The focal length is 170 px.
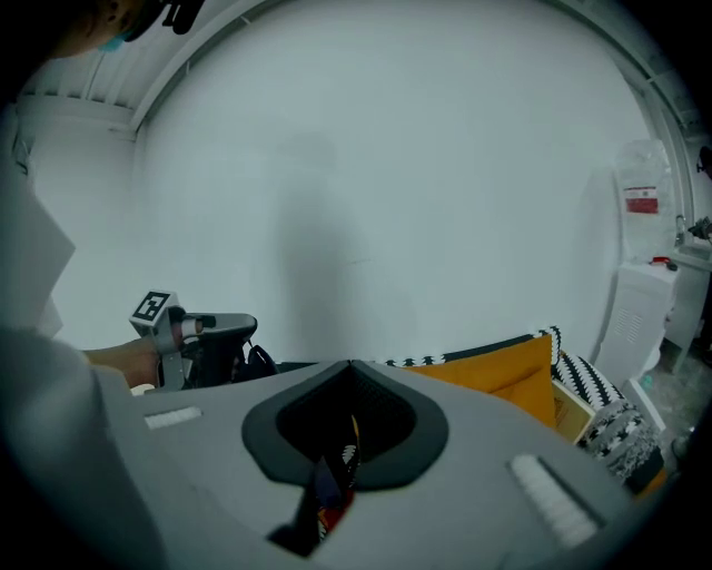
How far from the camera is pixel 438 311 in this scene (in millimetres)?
547

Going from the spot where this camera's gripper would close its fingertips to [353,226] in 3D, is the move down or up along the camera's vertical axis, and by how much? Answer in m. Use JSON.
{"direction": "up", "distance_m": 0.235}

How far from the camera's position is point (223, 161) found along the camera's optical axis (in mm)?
557

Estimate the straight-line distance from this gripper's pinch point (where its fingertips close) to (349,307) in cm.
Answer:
50.9

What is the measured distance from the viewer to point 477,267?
481mm

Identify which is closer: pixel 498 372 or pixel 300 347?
pixel 498 372

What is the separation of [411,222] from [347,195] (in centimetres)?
22.4

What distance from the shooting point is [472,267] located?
48.6 cm

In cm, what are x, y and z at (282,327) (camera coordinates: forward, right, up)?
(68.5, -32.6, -20.2)

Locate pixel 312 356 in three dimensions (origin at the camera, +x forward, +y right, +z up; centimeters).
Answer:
(68.6, -19.5, -33.0)

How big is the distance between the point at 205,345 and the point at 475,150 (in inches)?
31.70

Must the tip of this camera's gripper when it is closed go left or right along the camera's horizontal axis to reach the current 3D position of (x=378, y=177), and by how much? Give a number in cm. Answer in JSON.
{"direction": "right", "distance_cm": 7.8}

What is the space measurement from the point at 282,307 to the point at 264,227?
1.101 ft

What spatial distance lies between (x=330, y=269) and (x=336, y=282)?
0.048 m

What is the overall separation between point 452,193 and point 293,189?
21.28 inches

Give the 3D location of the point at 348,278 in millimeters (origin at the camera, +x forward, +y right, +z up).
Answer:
(588, -27, 10)

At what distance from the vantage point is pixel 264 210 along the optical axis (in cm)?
58.6

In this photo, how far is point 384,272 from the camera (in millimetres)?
556

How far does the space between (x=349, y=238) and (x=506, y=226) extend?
0.528 meters

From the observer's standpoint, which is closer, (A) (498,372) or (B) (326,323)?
(A) (498,372)

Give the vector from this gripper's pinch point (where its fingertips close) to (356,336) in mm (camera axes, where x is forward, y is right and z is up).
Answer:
(525, 7, -161)

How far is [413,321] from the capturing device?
0.576 m

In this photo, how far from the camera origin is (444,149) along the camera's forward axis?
16.29 inches

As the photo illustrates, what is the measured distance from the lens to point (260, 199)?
577 mm
